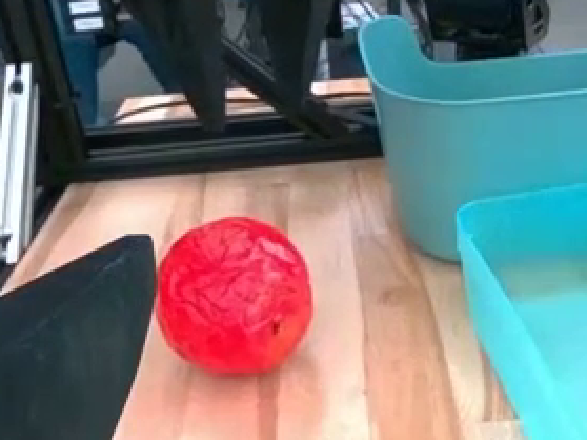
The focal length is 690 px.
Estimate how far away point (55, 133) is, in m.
0.544
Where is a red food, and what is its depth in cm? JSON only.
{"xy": [236, 295], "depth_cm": 32.3}
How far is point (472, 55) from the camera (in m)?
0.557
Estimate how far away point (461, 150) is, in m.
0.372
